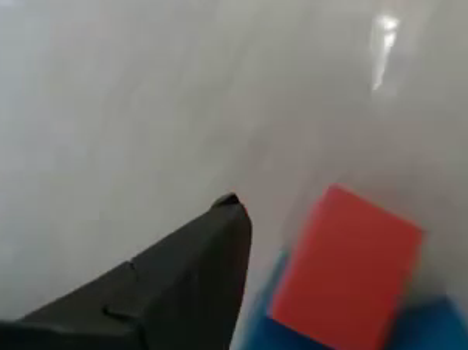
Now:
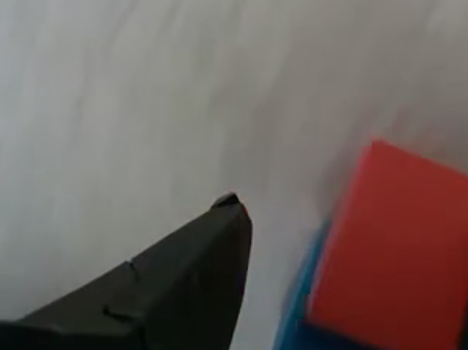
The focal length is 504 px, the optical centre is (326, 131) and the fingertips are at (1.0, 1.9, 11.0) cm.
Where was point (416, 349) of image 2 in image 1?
[353, 349]
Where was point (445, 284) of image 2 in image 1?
[381, 300]
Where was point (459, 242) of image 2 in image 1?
[395, 269]
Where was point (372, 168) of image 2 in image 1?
[332, 205]
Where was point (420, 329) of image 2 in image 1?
[359, 334]
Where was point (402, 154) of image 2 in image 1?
[355, 198]
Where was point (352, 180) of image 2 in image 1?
[313, 217]
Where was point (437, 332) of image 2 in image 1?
[370, 337]
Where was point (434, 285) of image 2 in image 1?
[368, 297]
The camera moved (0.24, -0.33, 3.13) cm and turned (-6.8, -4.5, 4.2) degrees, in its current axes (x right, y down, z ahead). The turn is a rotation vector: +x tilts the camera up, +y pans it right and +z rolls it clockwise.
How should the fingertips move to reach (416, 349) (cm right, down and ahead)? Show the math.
Match in image 1: (353, 349)
Lens distortion: small
Corrected for the turn = (353, 349) rotated by (6.8, 4.5, -4.2) degrees = (404, 279)
Parallax in y = 279 - 349 = -70 px
Pixels from centre = 279 - 131 = 148 px
Depth = (focal length * move down - pixels from centre * move ahead) / parallax = (504 * (-0.33) - 148 * 3.13) / (-70) = (-166.32 - 463.24) / (-70) = -629.56 / (-70) = 9.0 cm
Right of the camera = (x - centre x) * depth / focal length = (416 - 326) * 9.0 / 504 = 1.6 cm
Down from the camera = (y - centre y) * depth / focal length = (349 - 131) * 9.0 / 504 = 3.9 cm
Offset = (right, down, depth) - fingertips = (1.6, 3.9, 9.0) - (1.0, 1.9, 11.0) = (0.6, 2.0, -2.0) cm
Between the fingers? maybe
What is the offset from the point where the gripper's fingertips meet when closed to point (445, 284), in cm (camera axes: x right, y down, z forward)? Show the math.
Match in image 1: (381, 300)
Lens distortion: small
Corrected for the turn = (381, 300) rotated by (6.8, 4.5, -4.2) degrees = (429, 232)
Parallax in y = 232 - 284 = -52 px
Pixels from centre = 232 - 131 = 101 px
Depth = (focal length * move down - pixels from centre * move ahead) / parallax = (504 * (-0.33) - 101 * 3.13) / (-52) = (-166.32 - 316.13) / (-52) = -482.45 / (-52) = 9.3 cm
Right of the camera = (x - centre x) * depth / focal length = (445 - 326) * 9.3 / 504 = 2.2 cm
Down from the camera = (y - centre y) * depth / focal length = (284 - 131) * 9.3 / 504 = 2.8 cm
Offset = (right, down, depth) - fingertips = (2.2, 2.8, 9.3) - (1.0, 1.9, 11.0) = (1.2, 0.9, -1.7) cm
Between the fingers? yes
